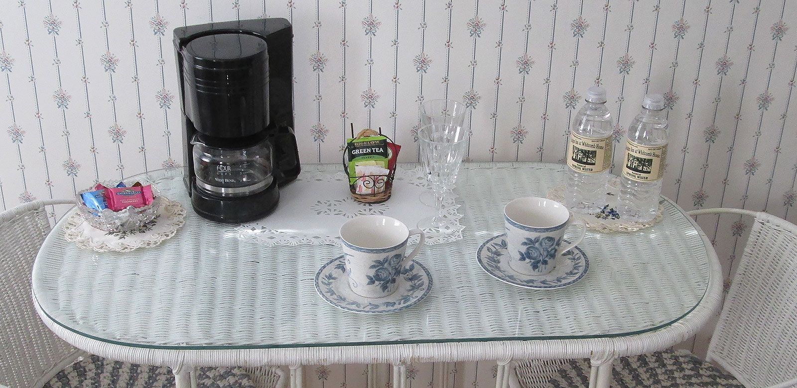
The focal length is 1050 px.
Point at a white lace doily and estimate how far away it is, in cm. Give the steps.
Position in the image: (336, 206)
Edge pixels: (236, 228), (454, 199)
Size in pixels = √((454 − 236)² + (228 − 199)²) = 220 px
True size ≈ 34.1 cm
Distance = focal length × true size / size in pixels = 1050 × 34.1 / 220 = 162.8 cm
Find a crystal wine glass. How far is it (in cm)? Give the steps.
Position in the image: (441, 165)
Edge pixels: (435, 231), (444, 123)
Size in pixels = √((444 − 435)² + (231 − 123)²) = 108 px
True size ≈ 16.3 cm
Distance = focal length × true size / size in pixels = 1050 × 16.3 / 108 = 158.5 cm
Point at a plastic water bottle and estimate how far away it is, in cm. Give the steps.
Position in the image: (645, 162)
Edge pixels: (635, 219), (654, 94)
Size in pixels = √((654 − 635)² + (219 − 94)²) = 126 px
True size ≈ 19.5 cm
Distance = focal length × true size / size in pixels = 1050 × 19.5 / 126 = 162.5 cm
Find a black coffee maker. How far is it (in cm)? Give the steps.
Position in the image: (236, 115)
Edge pixels: (236, 21), (237, 222)
Size in pixels = √((237 − 236)² + (222 − 21)²) = 201 px
True size ≈ 29.6 cm
Distance = focal length × true size / size in pixels = 1050 × 29.6 / 201 = 154.6 cm
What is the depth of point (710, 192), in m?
1.901
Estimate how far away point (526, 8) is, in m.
1.711
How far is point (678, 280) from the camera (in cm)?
147.0
